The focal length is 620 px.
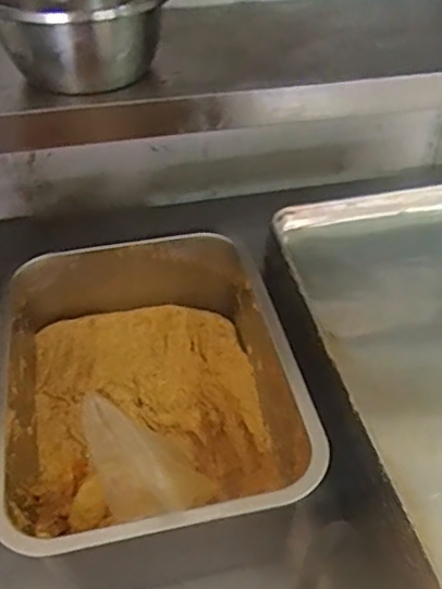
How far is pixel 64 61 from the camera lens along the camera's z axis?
24.23 inches

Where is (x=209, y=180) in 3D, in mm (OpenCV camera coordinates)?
(-19, -192, 1050)

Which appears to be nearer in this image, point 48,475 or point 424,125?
point 48,475

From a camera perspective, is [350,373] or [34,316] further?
[34,316]

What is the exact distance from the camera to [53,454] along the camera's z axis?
2.041 ft

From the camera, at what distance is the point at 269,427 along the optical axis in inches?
24.50

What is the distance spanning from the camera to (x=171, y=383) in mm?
701

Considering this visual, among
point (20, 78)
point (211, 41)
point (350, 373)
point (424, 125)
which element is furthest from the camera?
point (424, 125)

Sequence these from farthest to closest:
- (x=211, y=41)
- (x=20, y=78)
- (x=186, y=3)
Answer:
(x=186, y=3) → (x=211, y=41) → (x=20, y=78)

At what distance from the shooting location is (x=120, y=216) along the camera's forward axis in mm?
1060

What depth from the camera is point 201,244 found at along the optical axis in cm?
70.7

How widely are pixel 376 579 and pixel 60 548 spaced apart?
27.5 centimetres

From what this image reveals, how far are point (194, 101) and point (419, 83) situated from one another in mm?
255

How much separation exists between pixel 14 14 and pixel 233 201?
1.835ft

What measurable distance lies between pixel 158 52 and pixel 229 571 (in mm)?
546

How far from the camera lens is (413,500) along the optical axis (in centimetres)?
47.1

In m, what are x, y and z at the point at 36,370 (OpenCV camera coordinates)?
(-0.194, 0.080, 0.659)

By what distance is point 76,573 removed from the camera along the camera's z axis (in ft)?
1.851

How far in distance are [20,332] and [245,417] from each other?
25.6 centimetres

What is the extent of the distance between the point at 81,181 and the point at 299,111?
43.3cm

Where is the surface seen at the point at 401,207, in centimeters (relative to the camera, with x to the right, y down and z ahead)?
(23.2, -11.2, 79.6)

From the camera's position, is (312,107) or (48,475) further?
(312,107)

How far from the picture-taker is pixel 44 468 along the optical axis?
0.601 metres
